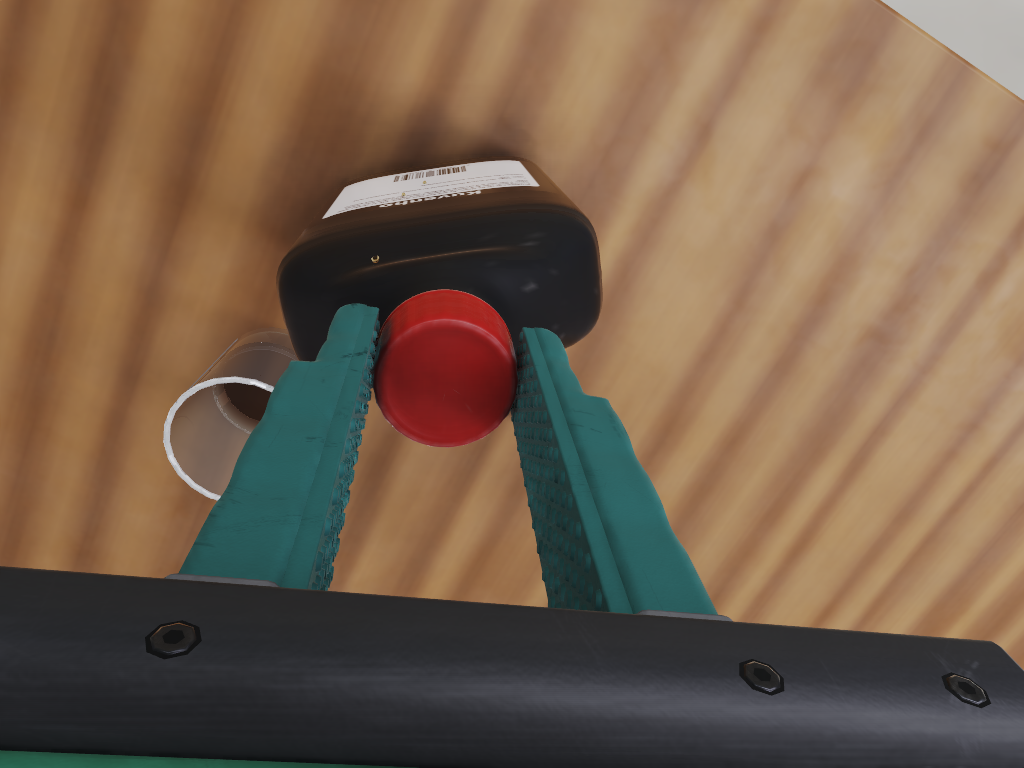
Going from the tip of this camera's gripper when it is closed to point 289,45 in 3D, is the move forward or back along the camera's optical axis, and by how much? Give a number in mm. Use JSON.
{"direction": "forward", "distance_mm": 150}

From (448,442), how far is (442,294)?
1.59 inches

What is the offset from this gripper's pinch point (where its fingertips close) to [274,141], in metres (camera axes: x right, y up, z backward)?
(-0.104, 0.118, -0.168)

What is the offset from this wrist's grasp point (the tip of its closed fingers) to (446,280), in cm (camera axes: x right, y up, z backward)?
(-0.1, 2.3, -0.7)

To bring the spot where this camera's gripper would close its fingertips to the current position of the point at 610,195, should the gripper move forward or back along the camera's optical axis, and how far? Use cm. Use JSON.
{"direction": "forward", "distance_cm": 19.5}

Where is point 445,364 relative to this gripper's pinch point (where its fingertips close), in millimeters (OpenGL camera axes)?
(2, -3, 19)

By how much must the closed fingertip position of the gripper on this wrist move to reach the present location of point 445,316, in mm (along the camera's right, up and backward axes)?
(2, 9, 24)

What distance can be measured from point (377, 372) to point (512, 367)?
35 mm

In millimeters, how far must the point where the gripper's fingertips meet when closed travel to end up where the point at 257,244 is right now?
234

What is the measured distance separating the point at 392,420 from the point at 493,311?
4.2 centimetres

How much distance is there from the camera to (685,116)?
0.39 m

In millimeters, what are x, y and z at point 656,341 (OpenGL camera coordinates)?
(88, 26, -441)

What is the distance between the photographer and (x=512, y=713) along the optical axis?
6.6 cm

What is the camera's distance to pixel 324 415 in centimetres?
13.5

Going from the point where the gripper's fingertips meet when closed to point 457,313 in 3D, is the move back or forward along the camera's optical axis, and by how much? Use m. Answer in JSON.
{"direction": "back", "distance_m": 0.022}

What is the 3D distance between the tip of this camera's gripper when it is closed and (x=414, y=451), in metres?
0.26

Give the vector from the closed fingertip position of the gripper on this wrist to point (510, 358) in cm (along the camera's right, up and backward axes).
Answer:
(1.8, -0.1, 1.8)

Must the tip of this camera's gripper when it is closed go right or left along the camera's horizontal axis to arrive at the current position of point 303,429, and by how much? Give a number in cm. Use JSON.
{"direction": "left", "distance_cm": 1.8}

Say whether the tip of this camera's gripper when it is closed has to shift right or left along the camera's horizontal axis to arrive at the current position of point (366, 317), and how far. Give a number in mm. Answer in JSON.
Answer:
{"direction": "left", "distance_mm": 19}

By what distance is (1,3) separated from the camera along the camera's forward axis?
33.9 cm
